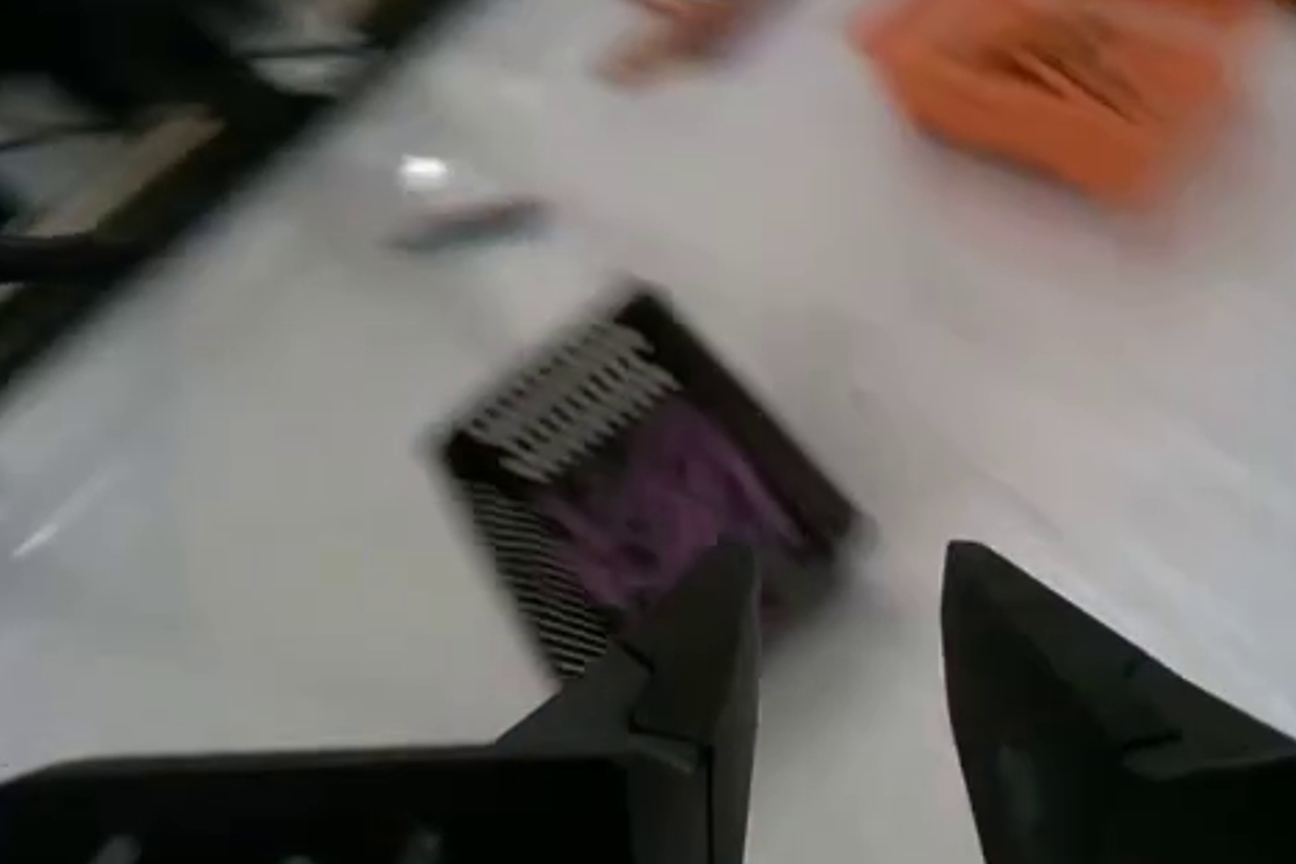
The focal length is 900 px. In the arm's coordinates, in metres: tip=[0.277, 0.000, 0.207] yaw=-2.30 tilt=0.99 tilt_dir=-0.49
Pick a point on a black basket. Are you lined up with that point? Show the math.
Black basket: pixel (624, 463)
Going straight down, the gripper lands at: (1032, 847)
Offset right in the image ≈ -0.146 m
Offset up in the image ≈ 0.156 m
Image right, in the arm's axes = (cos(yaw), sin(yaw)) = (cos(-2.30), sin(-2.30)) = (-0.666, -0.746)
Image up, in the arm's axes = (-sin(yaw), cos(yaw)) = (0.746, -0.666)
Move = offset right × image right + offset up × image up = -0.146 × (-0.666, -0.746) + 0.156 × (0.746, -0.666) = (0.214, 0.005) m
Target = tip + move = (0.277, 0.000) + (0.214, 0.005) = (0.491, 0.005) m
Length of the move = √(0.214² + 0.005²) = 0.214 m
Lined up (within 0.02 m)? 0.214 ≥ 0.02, so no
